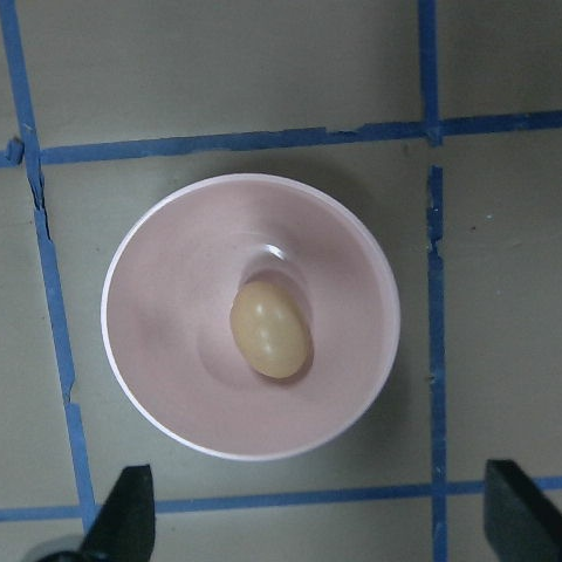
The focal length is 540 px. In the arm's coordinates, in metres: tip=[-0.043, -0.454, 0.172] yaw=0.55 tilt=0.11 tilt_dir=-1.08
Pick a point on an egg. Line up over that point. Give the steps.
Egg: pixel (267, 322)
Where the gripper would land: (295, 327)
Error right in the picture ≈ -0.015 m
Error up in the picture ≈ 0.004 m
Picture right, in the arm's axes = (cos(yaw), sin(yaw)) = (cos(0.55), sin(0.55)) = (0.853, 0.523)
Picture up, in the arm's axes = (-sin(yaw), cos(yaw)) = (-0.523, 0.853)
Move = error right × picture right + error up × picture up = -0.015 × (0.853, 0.523) + 0.004 × (-0.523, 0.853) = (-0.015, -0.004) m
Goal = tip + move = (-0.043, -0.454) + (-0.015, -0.004) = (-0.058, -0.458) m
Length of the move = √((-0.015)² + (-0.004)²) = 0.016 m
Already lined up (within 0.02 m)? 0.016 < 0.02, so yes
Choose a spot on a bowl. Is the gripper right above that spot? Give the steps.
Bowl: pixel (228, 231)
Where the gripper would land: (295, 327)
Error right in the picture ≈ -0.038 m
Error up in the picture ≈ 0.053 m
Picture right, in the arm's axes = (cos(yaw), sin(yaw)) = (cos(0.55), sin(0.55)) = (0.853, 0.523)
Picture up, in the arm's axes = (-sin(yaw), cos(yaw)) = (-0.523, 0.853)
Move = error right × picture right + error up × picture up = -0.038 × (0.853, 0.523) + 0.053 × (-0.523, 0.853) = (-0.060, 0.025) m
Goal = tip + move = (-0.043, -0.454) + (-0.060, 0.025) = (-0.103, -0.429) m
Length of the move = √((-0.060)² + 0.025²) = 0.065 m
Lined up (within 0.02 m)? 0.065 ≥ 0.02, so no
